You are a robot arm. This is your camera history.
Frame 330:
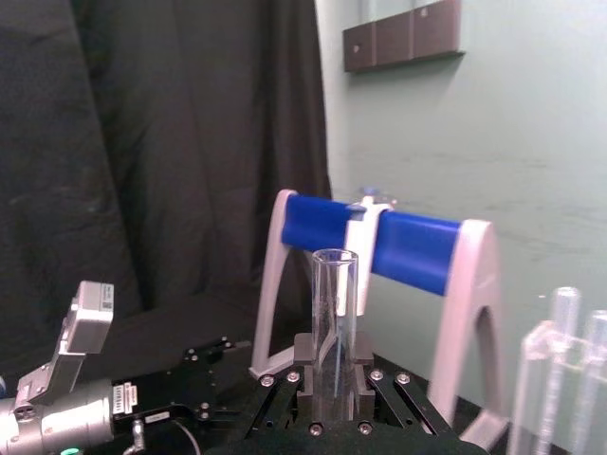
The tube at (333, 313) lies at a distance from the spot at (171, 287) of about 745mm.
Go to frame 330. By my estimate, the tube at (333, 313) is 139mm from the camera.
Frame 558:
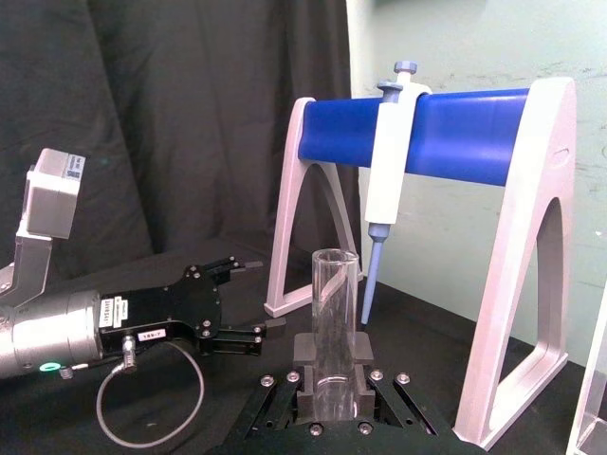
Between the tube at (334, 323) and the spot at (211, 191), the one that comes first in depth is the tube at (334, 323).
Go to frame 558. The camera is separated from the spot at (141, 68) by 644mm.
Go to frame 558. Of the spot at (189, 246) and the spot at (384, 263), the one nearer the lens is the spot at (189, 246).
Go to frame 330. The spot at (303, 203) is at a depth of 497mm.
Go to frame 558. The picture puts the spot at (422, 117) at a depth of 319mm.
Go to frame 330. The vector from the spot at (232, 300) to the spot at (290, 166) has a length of 334mm.
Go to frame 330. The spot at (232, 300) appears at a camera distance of 810mm.
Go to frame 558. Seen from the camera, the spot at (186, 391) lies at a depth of 383mm.
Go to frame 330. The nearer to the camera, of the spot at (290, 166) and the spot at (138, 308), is the spot at (138, 308).
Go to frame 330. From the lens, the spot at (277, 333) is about 696mm away.
